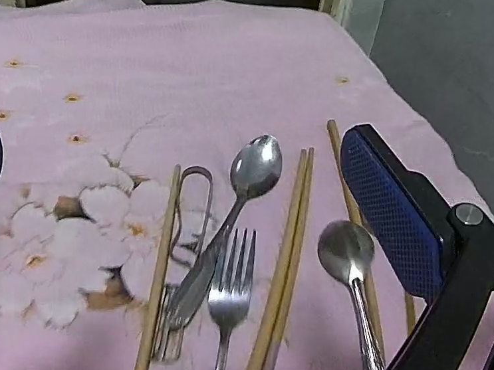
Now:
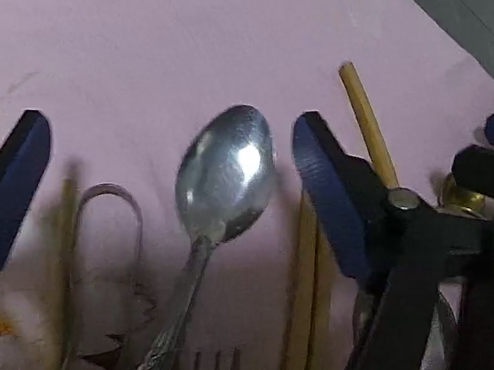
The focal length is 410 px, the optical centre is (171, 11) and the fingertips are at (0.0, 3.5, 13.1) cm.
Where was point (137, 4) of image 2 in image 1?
[214, 85]
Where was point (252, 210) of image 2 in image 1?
[269, 179]
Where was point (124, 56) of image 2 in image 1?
[207, 111]
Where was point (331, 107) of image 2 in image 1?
[321, 143]
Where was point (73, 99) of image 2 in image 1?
[180, 131]
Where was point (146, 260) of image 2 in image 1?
[214, 202]
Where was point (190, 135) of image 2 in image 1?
[239, 148]
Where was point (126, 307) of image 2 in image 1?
[202, 223]
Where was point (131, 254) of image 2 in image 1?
[207, 200]
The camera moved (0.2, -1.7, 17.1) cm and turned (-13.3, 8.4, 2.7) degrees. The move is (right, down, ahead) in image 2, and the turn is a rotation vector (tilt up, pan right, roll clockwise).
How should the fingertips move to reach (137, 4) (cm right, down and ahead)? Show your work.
Match in image 1: (214, 85)
Lens distortion: too large to triangulate
Depth by eye ≈ 21.9 cm
Right of the camera = (x - centre x) · depth / focal length = (137 - 171) · 21.9 / 410 = -1.8 cm
Down from the camera = (y - centre y) · depth / focal length = (4 - 11) · 21.9 / 410 = -0.4 cm
From the fingertips = (right, down, depth) - fingertips = (-1.8, -0.4, 21.9) - (0.0, 3.5, 13.1) = (-1.8, -3.9, 8.8) cm
Would the fingertips close on that exact spot? no
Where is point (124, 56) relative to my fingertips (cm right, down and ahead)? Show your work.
Match in image 1: (207, 111)
Lens distortion: too large to triangulate
Depth by eye ≈ 19.3 cm
Right of the camera = (x - centre x) · depth / focal length = (124 - 171) · 19.3 / 410 = -2.2 cm
Down from the camera = (y - centre y) · depth / focal length = (56 - 11) · 19.3 / 410 = 2.1 cm
From the fingertips = (right, down, depth) - fingertips = (-2.2, 2.1, 19.3) - (0.0, 3.5, 13.1) = (-2.2, -1.4, 6.2) cm
Would the fingertips close on that exact spot? no
